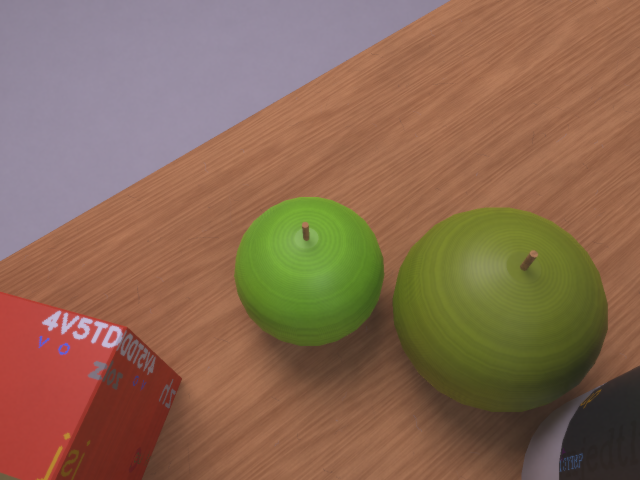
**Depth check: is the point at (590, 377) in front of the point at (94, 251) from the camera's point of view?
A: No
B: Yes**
B: Yes

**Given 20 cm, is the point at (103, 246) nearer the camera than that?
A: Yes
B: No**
B: No

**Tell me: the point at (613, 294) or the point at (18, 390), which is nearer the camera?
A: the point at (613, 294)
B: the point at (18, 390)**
B: the point at (18, 390)

